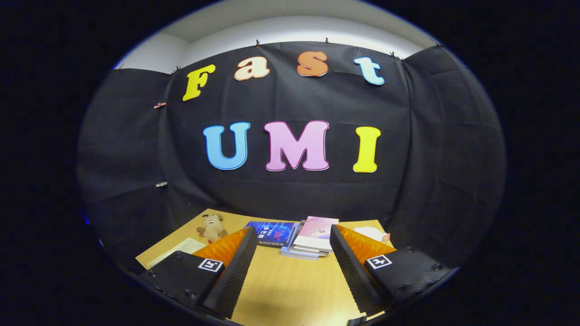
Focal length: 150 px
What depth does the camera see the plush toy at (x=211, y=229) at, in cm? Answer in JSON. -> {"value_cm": 61.2}
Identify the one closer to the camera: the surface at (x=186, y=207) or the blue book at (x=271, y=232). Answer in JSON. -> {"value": "blue book at (x=271, y=232)"}
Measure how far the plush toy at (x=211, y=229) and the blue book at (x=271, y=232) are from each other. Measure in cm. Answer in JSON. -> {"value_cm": 31.2}
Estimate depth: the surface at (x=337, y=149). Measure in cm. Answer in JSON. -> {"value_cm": 78.1}
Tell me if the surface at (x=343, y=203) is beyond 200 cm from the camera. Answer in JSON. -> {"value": false}
